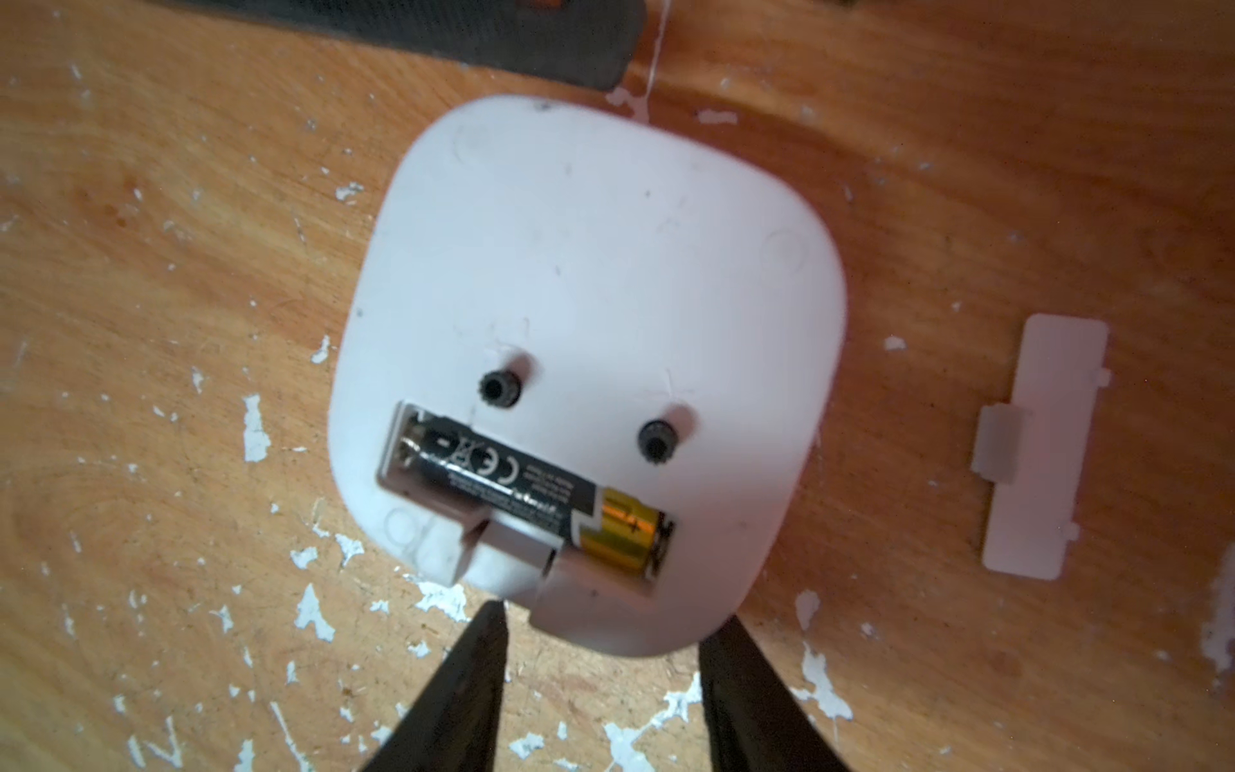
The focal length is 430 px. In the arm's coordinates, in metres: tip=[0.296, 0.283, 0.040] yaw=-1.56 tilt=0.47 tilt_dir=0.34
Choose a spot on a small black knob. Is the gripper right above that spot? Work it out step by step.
Small black knob: at (499, 384)
Going straight down, the gripper lands at: (622, 570)
Gap right in the image ≈ -0.016 m
Gap up in the image ≈ 0.050 m
Image right, in the arm's axes = (cos(yaw), sin(yaw)) = (cos(-1.56), sin(-1.56)) = (0.011, -1.000)
Image up, in the arm's axes = (-sin(yaw), cos(yaw)) = (1.000, 0.011)
Move = gap right · image right + gap up · image up = -0.016 · (0.011, -1.000) + 0.050 · (1.000, 0.011) = (0.050, 0.017) m
New position = tip + move = (0.296, 0.283) + (0.050, 0.017) = (0.346, 0.300) m
Length of the move = √(0.050² + 0.017²) = 0.053 m
Lined up (within 0.02 m)? 0.053 ≥ 0.02, so no
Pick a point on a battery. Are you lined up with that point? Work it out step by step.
Battery: at (568, 510)
Going straight down, the gripper lands at: (622, 570)
Gap right in the image ≈ -0.005 m
Gap up in the image ≈ 0.028 m
Image right, in the arm's axes = (cos(yaw), sin(yaw)) = (cos(-1.56), sin(-1.56)) = (0.011, -1.000)
Image up, in the arm's axes = (-sin(yaw), cos(yaw)) = (1.000, 0.011)
Move = gap right · image right + gap up · image up = -0.005 · (0.011, -1.000) + 0.028 · (1.000, 0.011) = (0.028, 0.005) m
New position = tip + move = (0.296, 0.283) + (0.028, 0.005) = (0.324, 0.288) m
Length of the move = √(0.028² + 0.005²) = 0.028 m
Lined up (within 0.02 m)? 0.028 ≥ 0.02, so no
